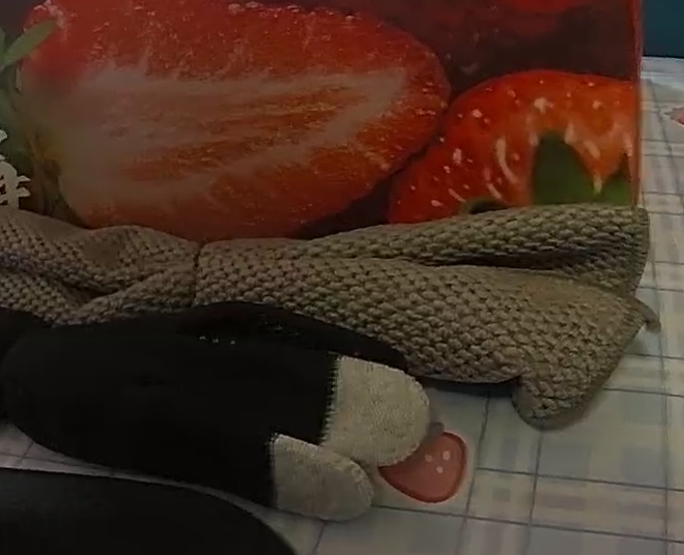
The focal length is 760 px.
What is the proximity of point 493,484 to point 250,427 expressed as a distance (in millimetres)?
65

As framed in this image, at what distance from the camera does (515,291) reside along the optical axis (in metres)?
0.199

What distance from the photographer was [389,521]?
0.187 meters

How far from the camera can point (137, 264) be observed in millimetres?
262

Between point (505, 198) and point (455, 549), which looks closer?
point (455, 549)

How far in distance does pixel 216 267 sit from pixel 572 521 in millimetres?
132

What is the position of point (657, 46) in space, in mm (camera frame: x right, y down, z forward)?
(210, -160, 466)

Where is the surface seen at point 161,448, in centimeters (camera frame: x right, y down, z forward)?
(-4.6, 4.4, 19.2)

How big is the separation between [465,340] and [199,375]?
6.8 cm

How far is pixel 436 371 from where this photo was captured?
8.02 inches

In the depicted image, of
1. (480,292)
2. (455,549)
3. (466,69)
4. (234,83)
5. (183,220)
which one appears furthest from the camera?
(183,220)

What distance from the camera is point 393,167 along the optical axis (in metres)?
0.258

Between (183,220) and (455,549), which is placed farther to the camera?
(183,220)

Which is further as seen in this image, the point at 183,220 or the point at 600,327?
the point at 183,220

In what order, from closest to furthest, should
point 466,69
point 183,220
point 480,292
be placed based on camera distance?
point 480,292, point 466,69, point 183,220

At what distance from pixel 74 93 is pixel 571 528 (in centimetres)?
21.9

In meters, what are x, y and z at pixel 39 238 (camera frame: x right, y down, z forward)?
(-0.108, -0.017, 0.267)

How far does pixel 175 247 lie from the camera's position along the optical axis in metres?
0.261

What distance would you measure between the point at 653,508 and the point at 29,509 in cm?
16.4

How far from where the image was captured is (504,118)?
0.237m

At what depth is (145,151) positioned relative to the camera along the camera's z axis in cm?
27.6

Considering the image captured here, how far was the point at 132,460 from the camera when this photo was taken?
198mm

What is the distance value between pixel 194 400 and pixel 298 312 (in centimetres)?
4.6
